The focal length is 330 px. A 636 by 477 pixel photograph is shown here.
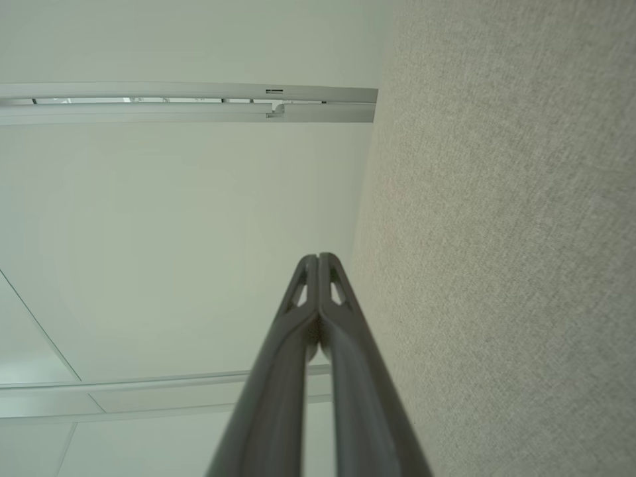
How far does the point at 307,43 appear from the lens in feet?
2.06

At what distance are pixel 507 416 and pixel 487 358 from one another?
3.2 cm

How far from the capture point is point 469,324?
0.709 feet

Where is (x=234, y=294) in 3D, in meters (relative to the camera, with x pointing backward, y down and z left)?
(-1.004, 0.173, 0.260)

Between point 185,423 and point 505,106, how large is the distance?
4.714 feet

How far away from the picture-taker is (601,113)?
129 millimetres

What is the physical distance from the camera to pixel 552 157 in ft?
0.50

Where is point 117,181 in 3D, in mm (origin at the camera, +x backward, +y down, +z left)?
(-738, -133, 465)

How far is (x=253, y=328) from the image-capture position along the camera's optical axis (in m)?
1.11

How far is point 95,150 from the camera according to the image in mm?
689

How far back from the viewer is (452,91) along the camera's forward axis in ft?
0.75

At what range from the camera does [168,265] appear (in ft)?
2.96

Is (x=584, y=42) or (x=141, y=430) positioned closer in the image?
(x=584, y=42)

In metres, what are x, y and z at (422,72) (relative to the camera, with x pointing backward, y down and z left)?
(-0.277, -0.140, -0.088)

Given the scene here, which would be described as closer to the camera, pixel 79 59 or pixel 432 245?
pixel 432 245

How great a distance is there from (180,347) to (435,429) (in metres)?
1.05

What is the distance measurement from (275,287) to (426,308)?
77.6 cm

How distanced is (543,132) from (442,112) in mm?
98

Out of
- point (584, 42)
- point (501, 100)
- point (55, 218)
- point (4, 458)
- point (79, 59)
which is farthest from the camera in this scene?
point (4, 458)

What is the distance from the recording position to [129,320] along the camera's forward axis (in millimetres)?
1014

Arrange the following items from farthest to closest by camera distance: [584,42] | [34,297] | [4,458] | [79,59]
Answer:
1. [4,458]
2. [34,297]
3. [79,59]
4. [584,42]

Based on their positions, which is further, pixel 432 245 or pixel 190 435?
pixel 190 435

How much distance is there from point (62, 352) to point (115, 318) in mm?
297
